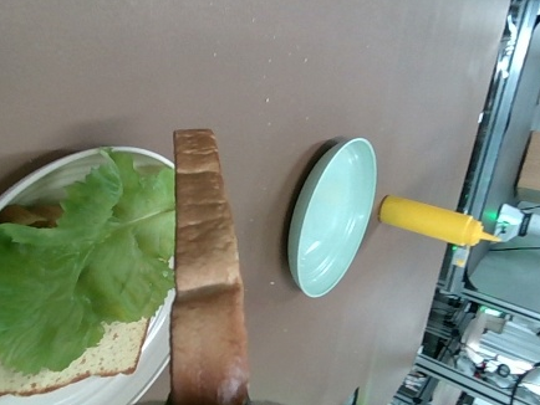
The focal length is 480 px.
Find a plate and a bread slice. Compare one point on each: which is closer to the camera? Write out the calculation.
Plate: at (331, 215), depth ≈ 63.6 cm
Bread slice: at (209, 373), depth ≈ 12.0 cm
Compare the depths: 12.0 < 63.6
Closer: bread slice
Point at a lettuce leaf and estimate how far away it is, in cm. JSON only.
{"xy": [41, 290], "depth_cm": 25.1}
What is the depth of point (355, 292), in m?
0.831
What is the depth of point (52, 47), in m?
0.259
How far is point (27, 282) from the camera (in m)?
0.243
